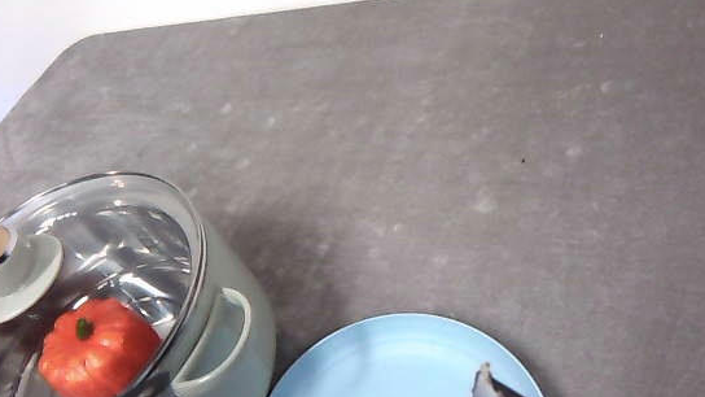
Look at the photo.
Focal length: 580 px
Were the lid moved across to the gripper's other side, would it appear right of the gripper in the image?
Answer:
yes
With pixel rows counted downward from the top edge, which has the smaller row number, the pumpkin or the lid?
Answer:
the lid
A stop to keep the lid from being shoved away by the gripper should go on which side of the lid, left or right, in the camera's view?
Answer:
left
